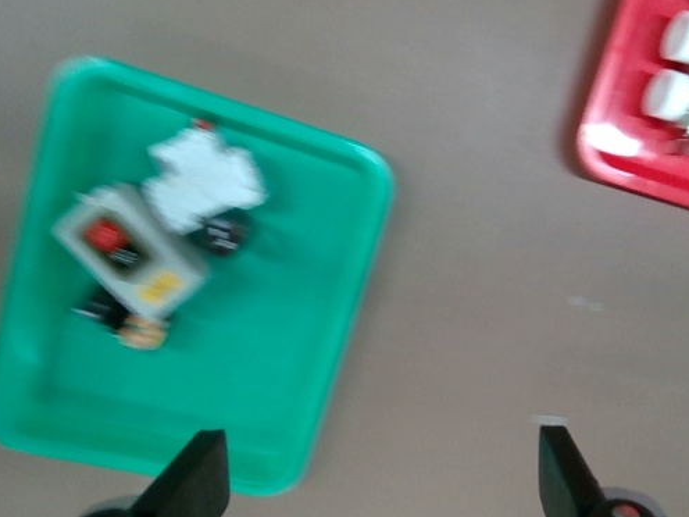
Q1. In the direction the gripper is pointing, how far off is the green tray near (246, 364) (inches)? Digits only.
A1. 12.3

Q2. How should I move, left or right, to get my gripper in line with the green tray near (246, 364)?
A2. left

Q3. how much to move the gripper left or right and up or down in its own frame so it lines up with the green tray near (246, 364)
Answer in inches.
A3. 5.8 to the left, 3.2 down

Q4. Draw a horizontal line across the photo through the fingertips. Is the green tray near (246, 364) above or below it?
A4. above

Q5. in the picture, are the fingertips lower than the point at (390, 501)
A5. no

